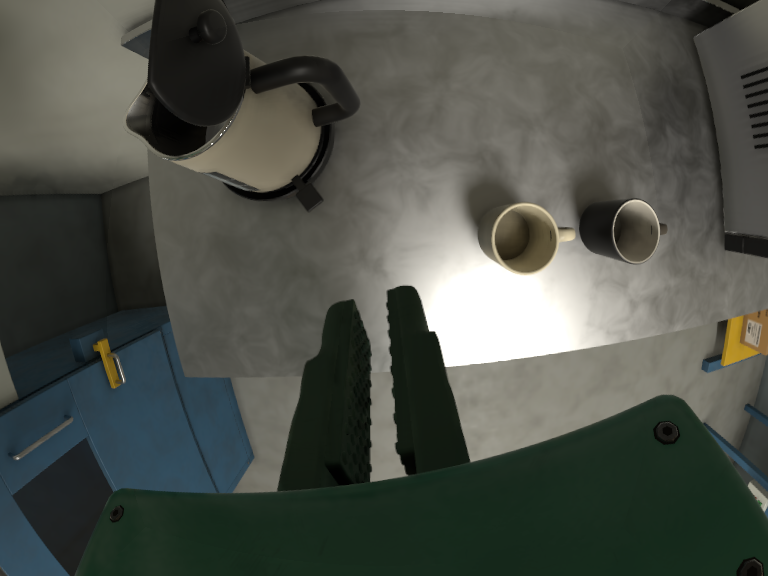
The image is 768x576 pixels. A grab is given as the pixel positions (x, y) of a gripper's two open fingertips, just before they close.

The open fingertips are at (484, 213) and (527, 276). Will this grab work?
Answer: Yes

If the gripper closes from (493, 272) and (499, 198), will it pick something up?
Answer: Yes

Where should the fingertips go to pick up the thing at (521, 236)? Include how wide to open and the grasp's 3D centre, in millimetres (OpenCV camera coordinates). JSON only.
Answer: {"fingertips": [[497, 267], [509, 201]], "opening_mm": 90, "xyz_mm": [159, -72, 448]}

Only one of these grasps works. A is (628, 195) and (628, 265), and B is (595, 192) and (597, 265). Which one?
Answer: A

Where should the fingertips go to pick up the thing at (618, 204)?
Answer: [[621, 265], [624, 194]]

